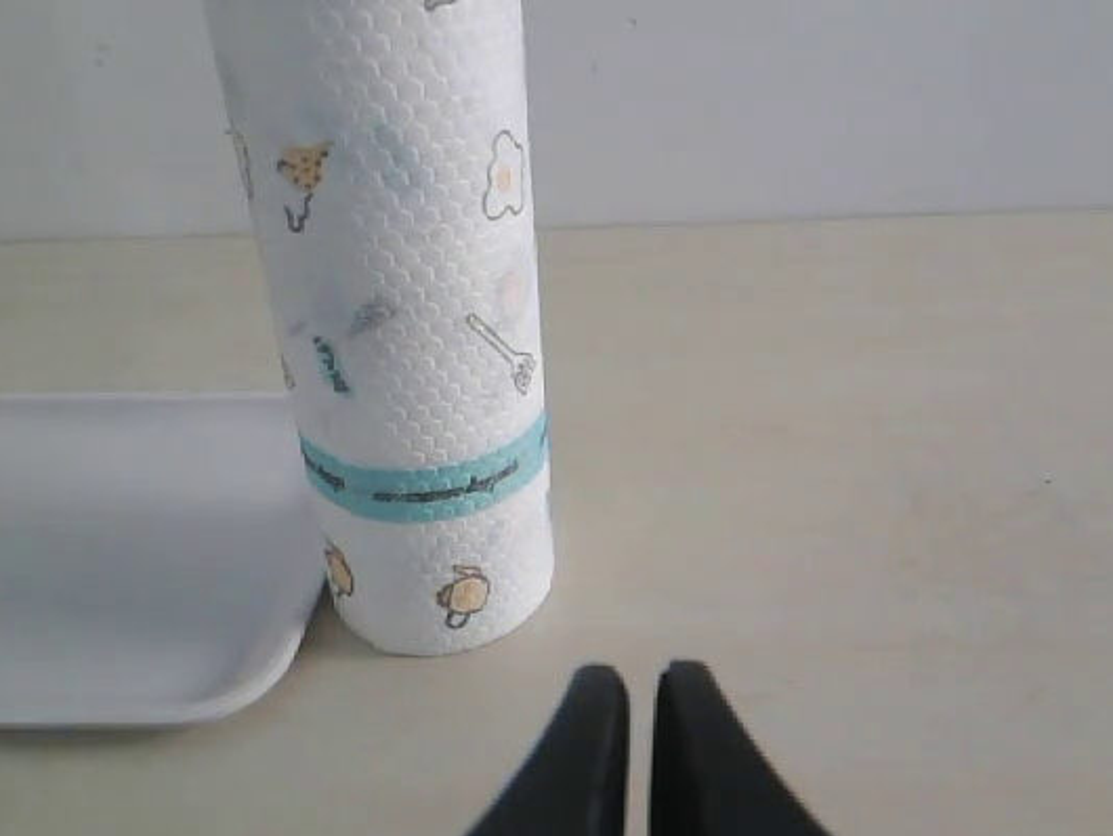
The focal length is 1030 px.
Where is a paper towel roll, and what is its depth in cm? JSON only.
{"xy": [374, 110], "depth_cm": 26.3}
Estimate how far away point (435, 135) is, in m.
0.272
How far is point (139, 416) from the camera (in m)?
0.498
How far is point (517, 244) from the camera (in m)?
0.308
